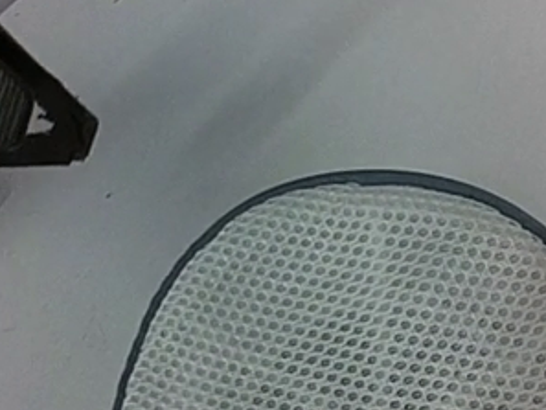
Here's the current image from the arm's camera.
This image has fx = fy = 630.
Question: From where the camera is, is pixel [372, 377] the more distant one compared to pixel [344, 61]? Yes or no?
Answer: no

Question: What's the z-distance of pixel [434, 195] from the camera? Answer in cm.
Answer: 18.1 centimetres

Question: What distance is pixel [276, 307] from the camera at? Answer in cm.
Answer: 18.7 centimetres

